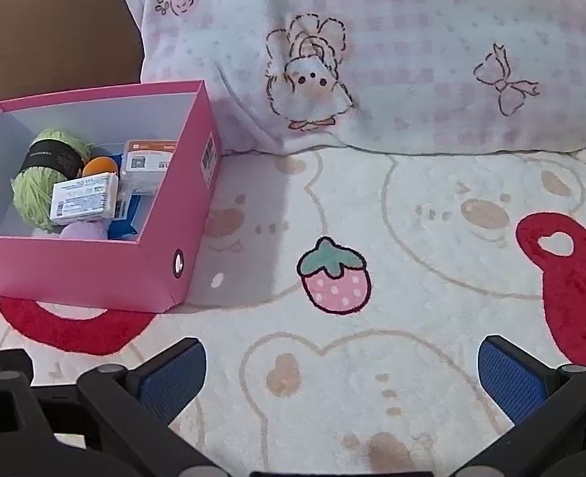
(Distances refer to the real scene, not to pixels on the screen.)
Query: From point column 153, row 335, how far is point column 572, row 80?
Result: A straight line from point column 153, row 335 to point column 572, row 80 would be 46.3 cm long.
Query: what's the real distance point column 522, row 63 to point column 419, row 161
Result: The vector from point column 522, row 63 to point column 419, row 161 has a length of 14.8 cm.
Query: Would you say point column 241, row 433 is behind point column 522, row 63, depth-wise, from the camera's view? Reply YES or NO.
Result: NO
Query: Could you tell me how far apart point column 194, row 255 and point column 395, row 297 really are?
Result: The vector from point column 194, row 255 to point column 395, row 297 has a length of 18.2 cm.
